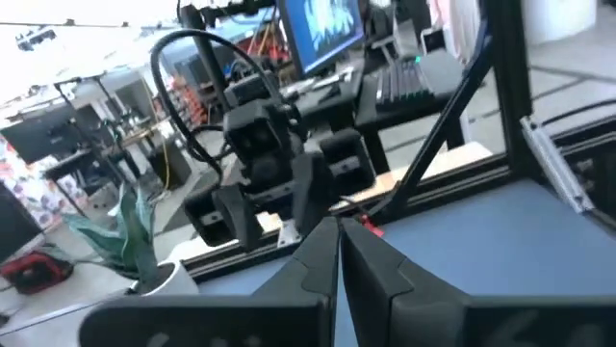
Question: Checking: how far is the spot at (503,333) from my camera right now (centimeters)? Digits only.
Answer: 3.6

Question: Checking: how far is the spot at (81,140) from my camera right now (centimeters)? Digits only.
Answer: 351.5

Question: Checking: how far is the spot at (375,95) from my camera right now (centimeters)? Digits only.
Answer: 99.1

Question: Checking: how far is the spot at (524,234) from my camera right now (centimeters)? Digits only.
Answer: 41.1

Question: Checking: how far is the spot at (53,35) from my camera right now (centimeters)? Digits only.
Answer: 419.2

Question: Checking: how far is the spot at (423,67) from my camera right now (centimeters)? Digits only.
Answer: 106.6

